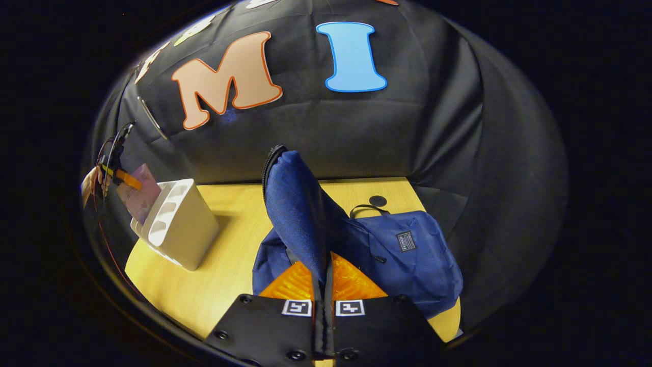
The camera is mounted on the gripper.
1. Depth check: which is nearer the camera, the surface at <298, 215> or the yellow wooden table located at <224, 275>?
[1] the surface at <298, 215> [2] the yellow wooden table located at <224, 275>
1
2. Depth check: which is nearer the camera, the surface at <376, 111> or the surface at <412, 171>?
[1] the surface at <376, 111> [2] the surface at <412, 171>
1
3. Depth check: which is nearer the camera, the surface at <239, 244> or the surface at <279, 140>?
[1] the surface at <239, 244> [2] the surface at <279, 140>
1
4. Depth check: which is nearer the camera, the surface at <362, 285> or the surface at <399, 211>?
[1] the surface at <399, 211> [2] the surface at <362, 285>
2
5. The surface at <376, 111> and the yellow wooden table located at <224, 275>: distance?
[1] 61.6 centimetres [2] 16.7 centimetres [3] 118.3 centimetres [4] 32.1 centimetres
1
